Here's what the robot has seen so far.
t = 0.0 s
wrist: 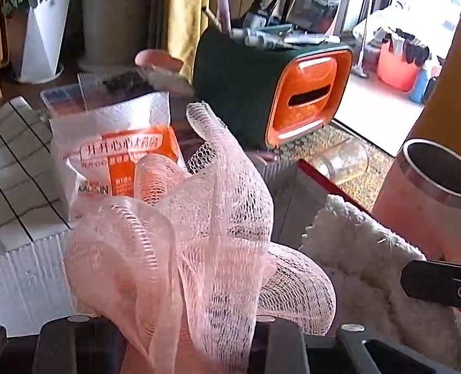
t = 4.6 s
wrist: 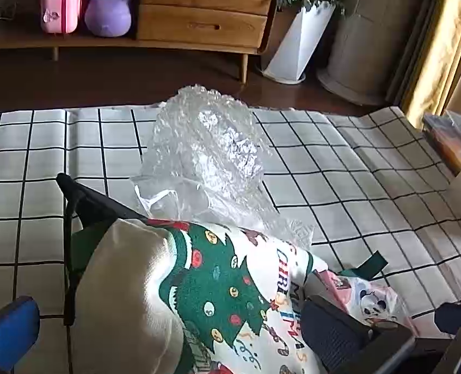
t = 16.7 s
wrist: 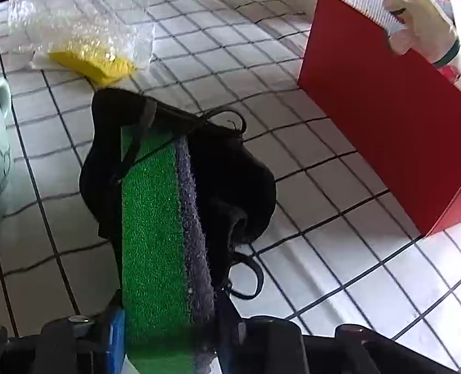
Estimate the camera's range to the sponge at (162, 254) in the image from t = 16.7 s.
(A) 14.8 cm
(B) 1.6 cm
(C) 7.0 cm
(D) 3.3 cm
(A) 14.8 cm
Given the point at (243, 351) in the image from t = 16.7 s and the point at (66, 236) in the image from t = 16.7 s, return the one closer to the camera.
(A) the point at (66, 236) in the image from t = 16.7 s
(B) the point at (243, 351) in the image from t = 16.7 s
(B) the point at (243, 351) in the image from t = 16.7 s
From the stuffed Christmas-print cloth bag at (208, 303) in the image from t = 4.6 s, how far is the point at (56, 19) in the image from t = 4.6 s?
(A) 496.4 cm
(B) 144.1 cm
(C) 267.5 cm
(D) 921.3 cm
(B) 144.1 cm
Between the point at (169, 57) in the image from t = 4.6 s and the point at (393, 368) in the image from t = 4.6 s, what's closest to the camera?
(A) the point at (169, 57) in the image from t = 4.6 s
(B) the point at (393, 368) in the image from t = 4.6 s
(B) the point at (393, 368) in the image from t = 4.6 s
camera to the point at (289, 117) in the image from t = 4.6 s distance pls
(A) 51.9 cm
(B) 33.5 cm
(A) 51.9 cm
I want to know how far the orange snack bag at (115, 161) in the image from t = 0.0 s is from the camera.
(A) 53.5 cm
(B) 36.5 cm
(B) 36.5 cm
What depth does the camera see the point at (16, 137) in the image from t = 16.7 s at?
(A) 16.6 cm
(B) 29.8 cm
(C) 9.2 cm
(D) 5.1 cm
(B) 29.8 cm
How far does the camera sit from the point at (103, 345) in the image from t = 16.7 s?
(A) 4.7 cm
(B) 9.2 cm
(B) 9.2 cm
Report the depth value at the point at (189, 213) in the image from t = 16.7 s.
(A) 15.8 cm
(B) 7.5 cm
(A) 15.8 cm
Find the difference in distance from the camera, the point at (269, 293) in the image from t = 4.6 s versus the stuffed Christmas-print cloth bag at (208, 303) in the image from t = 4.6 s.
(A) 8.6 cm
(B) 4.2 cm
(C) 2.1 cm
(B) 4.2 cm
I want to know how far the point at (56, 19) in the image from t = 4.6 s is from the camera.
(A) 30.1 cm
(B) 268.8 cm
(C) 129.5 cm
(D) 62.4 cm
(C) 129.5 cm
